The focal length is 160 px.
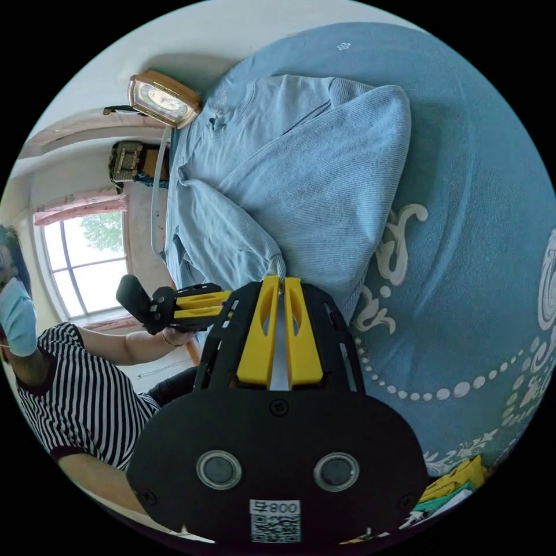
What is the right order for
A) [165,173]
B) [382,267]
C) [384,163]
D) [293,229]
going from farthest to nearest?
[165,173] → [293,229] → [382,267] → [384,163]

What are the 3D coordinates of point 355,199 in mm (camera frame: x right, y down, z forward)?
(74, -80, 137)

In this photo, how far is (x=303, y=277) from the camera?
0.655 ft

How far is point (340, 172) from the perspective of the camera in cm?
14.0

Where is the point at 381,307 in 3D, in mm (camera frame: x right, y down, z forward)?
(108, 27, 152)

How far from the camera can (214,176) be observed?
0.341 m

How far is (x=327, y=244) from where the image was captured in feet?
0.565

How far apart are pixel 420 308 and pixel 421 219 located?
83 mm

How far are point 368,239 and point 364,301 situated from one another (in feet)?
0.223

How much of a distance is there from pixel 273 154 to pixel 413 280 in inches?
9.64

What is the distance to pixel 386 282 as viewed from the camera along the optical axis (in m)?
0.145

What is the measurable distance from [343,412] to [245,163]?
343 mm

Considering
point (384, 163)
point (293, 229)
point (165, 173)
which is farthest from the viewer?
point (165, 173)

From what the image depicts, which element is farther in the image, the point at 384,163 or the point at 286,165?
the point at 286,165

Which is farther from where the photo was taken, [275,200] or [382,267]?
[275,200]

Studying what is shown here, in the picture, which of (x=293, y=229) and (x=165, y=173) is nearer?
(x=293, y=229)

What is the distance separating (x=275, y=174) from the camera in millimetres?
205

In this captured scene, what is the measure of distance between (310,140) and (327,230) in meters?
0.121

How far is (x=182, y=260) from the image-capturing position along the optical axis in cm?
56.2

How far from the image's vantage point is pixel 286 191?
0.199 metres

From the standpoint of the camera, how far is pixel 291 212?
20.1 centimetres

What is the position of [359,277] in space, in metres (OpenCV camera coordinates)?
(0.081, -0.004, 0.154)

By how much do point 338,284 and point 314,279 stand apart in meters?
0.031
